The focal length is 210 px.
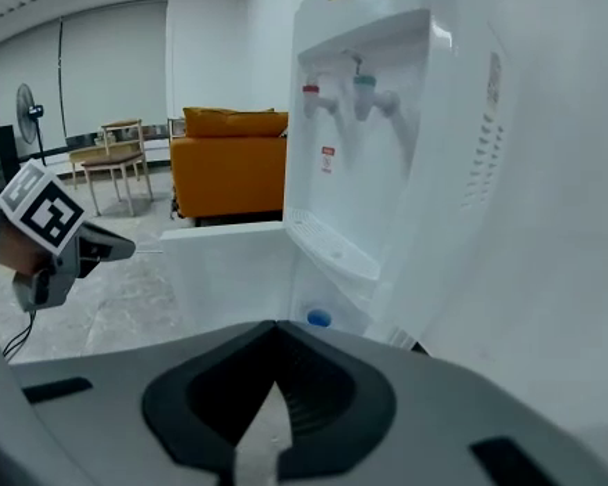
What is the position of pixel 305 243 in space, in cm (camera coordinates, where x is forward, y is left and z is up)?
(32.6, -0.2, 0.0)

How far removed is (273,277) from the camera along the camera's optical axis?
0.541m

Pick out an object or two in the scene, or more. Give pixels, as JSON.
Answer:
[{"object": "standing fan", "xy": [27, 97]}]

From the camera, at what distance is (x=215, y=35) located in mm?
1834

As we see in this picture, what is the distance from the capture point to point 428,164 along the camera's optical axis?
0.167 meters

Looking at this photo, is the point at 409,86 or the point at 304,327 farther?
the point at 409,86

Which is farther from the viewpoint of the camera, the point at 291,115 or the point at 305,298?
the point at 305,298

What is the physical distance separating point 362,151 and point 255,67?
221.1 centimetres

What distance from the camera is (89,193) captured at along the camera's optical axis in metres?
1.510

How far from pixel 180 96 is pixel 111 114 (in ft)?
3.744

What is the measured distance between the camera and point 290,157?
0.379m

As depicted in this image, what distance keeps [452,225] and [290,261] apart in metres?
0.370

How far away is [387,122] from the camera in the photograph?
221 mm

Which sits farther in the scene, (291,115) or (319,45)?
(291,115)

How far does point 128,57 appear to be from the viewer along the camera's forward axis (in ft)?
5.267

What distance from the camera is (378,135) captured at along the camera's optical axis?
236mm

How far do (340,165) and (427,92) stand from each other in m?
0.177

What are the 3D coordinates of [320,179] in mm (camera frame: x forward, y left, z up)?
(361, -31, 113)
